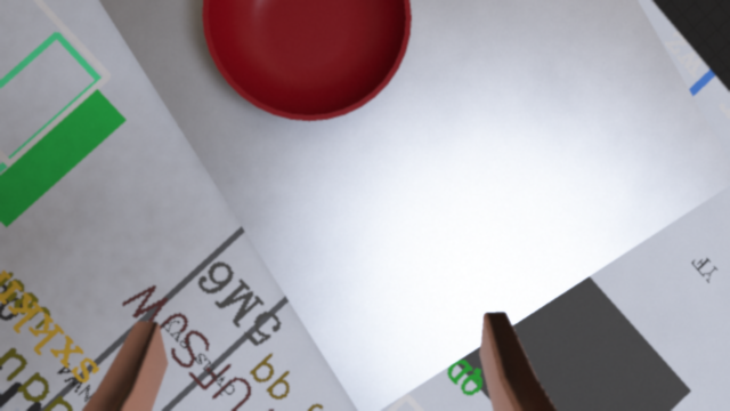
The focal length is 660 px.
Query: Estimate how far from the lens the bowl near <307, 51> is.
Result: 0.362 m
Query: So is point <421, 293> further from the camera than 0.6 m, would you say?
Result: no
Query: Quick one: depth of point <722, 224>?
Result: 0.389 m
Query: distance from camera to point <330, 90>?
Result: 0.358 m
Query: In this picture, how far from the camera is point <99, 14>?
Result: 0.359 m
